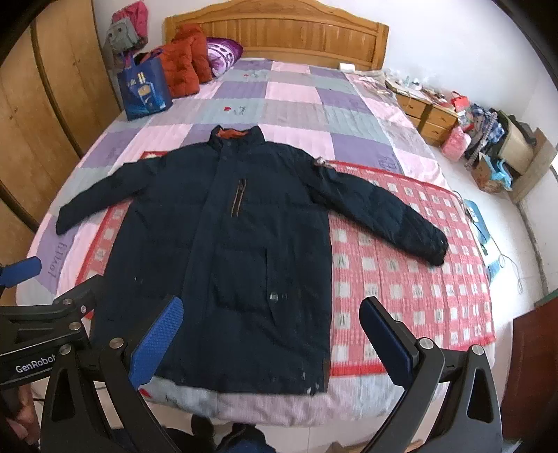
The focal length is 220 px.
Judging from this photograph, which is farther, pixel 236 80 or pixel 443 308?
pixel 236 80

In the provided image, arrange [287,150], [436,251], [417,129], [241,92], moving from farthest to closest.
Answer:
[417,129], [241,92], [287,150], [436,251]

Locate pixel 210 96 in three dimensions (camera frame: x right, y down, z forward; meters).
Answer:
(-0.378, -0.855, 1.076)

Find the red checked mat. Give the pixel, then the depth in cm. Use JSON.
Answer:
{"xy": [401, 279], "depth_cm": 52.0}

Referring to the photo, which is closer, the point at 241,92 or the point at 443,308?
the point at 443,308

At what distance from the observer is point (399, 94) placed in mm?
1360

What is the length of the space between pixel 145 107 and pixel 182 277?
1.086 meters

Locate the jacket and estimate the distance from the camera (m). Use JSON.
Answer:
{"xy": [223, 223], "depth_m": 0.578}

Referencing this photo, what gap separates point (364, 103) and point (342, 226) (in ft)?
3.504

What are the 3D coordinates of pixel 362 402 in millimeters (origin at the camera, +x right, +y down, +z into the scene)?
(212, 392, 361)

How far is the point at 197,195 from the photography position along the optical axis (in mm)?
631

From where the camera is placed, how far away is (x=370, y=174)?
2.428 ft

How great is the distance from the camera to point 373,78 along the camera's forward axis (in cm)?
141.0

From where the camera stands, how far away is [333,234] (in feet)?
1.924

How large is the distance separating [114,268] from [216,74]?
1459 mm

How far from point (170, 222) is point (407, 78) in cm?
240.4

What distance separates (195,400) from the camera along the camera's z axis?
1.192 ft

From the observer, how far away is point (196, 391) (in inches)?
14.63

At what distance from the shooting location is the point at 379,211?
0.614 metres
